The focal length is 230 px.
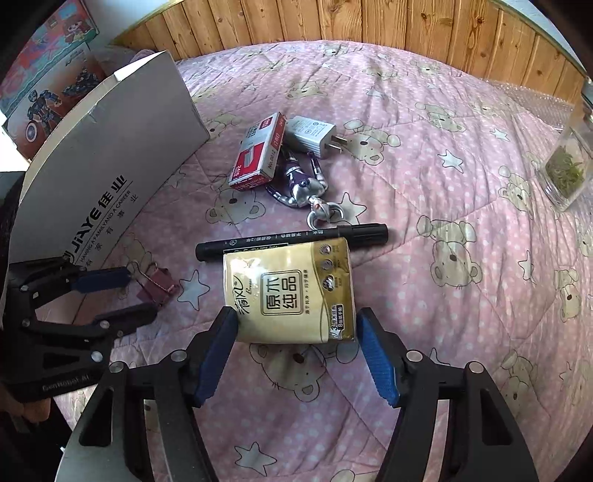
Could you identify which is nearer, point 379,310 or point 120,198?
point 379,310

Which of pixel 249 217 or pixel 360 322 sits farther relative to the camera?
pixel 249 217

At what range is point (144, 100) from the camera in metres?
0.13

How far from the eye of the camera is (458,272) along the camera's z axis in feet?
0.43

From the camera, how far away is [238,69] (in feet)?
1.03

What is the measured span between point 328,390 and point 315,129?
7.74 inches

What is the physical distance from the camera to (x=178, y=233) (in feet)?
0.58

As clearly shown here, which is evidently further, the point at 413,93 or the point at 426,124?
the point at 413,93

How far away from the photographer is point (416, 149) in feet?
0.59

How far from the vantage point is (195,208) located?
7.25 inches

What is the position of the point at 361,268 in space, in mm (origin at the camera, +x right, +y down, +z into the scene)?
(42, 11, 144)

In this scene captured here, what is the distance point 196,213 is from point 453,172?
0.23 meters

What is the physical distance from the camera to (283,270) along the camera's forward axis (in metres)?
0.12

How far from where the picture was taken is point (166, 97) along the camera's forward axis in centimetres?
15.1

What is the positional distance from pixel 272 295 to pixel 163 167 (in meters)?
0.19

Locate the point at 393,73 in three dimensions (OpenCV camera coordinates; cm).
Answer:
(14.9, -27.3, 24.8)

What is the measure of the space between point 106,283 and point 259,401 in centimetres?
15.8

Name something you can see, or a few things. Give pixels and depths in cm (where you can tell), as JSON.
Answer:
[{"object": "bed quilt", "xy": [426, 193], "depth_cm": 15.9}, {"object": "cardboard box", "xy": [107, 159]}, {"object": "black marker", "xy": [292, 237], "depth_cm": 14.6}, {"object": "tissue pack", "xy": [290, 293], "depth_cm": 11.4}]
